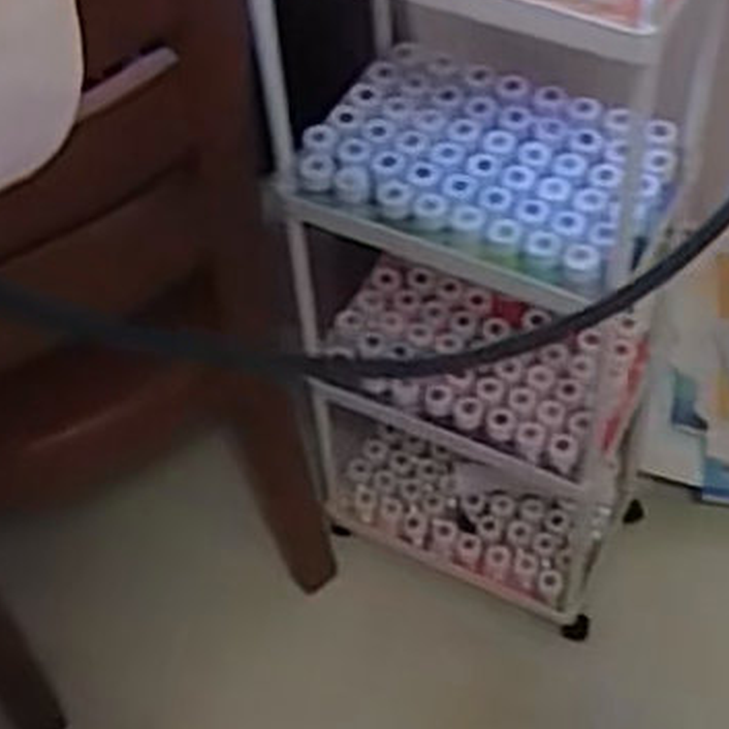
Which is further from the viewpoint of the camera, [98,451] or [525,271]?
[98,451]

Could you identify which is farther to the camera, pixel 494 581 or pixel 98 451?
pixel 494 581

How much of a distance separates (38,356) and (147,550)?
51.1cm

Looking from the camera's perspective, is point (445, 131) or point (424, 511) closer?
point (445, 131)

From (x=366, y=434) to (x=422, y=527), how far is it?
0.12 meters

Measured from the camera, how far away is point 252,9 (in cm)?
98.7

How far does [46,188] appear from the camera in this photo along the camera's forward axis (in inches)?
36.79

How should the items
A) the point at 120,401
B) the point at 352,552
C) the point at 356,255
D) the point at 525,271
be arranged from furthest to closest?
1. the point at 352,552
2. the point at 356,255
3. the point at 120,401
4. the point at 525,271

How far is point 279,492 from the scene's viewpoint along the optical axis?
1.57 metres

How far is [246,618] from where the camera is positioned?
148.5 centimetres

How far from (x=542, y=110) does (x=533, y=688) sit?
64.2cm

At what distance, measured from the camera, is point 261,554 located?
154.0 centimetres

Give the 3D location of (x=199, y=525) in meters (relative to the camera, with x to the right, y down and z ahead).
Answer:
(-0.187, 0.183, 1.548)

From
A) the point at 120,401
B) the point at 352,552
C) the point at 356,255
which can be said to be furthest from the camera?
the point at 352,552

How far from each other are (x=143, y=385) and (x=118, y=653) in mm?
419

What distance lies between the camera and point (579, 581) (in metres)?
1.46

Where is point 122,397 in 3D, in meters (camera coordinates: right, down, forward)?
(-0.204, 0.027, 1.149)

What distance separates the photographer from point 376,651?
146.4cm

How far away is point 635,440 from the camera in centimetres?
149.0

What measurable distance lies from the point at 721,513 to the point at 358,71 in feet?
2.44

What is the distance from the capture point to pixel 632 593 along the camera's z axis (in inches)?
59.39

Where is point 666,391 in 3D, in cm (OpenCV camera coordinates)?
(34.5, 3.1, 150.3)

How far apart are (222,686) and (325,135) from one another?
63.1 cm
